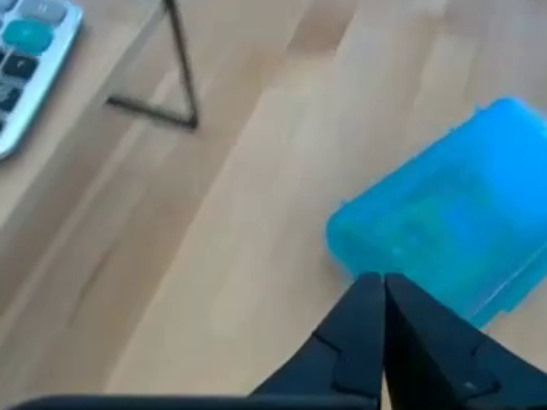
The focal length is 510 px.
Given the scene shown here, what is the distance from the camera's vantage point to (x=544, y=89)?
493 mm

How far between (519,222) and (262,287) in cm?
20.2

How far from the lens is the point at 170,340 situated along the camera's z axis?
382 millimetres

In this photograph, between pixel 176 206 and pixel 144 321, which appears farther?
pixel 176 206

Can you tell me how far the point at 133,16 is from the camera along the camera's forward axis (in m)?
0.334

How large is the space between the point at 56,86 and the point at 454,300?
11.01 inches

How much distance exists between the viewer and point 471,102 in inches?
19.09

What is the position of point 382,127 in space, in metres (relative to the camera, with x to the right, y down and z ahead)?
(0.104, -0.074, 0.472)

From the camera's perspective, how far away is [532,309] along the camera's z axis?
1.261ft

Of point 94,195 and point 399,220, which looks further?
point 94,195

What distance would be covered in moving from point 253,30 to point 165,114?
136mm

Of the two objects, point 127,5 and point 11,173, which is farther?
point 127,5

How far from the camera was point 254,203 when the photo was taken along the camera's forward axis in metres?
0.436

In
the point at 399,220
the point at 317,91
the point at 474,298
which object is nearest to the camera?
the point at 474,298

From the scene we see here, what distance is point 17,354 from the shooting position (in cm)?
38.1

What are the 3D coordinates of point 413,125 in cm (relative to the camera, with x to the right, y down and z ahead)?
(13.4, -7.6, 47.1)

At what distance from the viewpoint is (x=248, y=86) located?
49.7cm

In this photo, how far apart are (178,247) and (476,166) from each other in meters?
0.246

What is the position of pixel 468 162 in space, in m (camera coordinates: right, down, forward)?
(0.153, -0.033, 0.383)

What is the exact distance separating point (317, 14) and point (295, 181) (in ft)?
0.689

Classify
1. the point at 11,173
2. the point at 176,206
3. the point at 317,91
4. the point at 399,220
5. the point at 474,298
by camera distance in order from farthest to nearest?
the point at 317,91 → the point at 176,206 → the point at 399,220 → the point at 474,298 → the point at 11,173

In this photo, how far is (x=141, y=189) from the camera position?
1.455 feet

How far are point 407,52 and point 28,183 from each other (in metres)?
0.387
